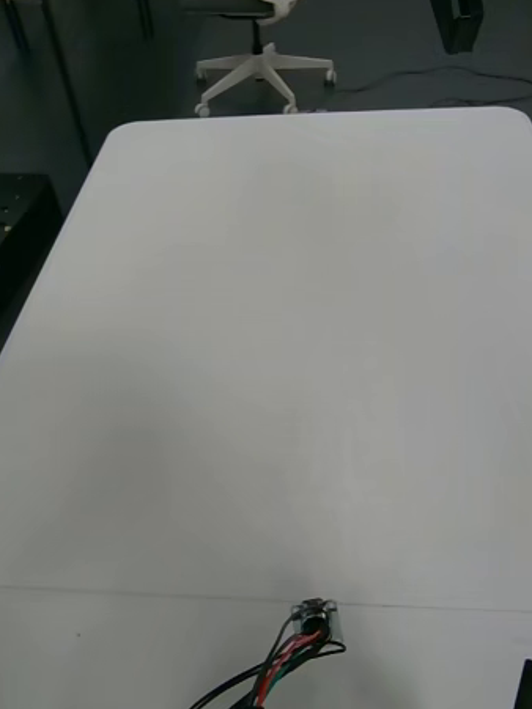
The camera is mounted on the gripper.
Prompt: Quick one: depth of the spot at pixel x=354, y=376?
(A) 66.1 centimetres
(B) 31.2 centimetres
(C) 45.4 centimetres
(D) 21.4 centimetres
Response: A

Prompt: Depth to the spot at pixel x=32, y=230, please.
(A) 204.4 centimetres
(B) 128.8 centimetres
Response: A

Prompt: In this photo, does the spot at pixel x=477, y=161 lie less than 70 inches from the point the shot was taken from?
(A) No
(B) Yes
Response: B

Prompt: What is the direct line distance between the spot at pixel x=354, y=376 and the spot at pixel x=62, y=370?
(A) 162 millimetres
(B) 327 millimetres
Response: B

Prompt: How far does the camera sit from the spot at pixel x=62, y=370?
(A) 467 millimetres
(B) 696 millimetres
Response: B

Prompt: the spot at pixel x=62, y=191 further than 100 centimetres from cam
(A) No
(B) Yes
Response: B

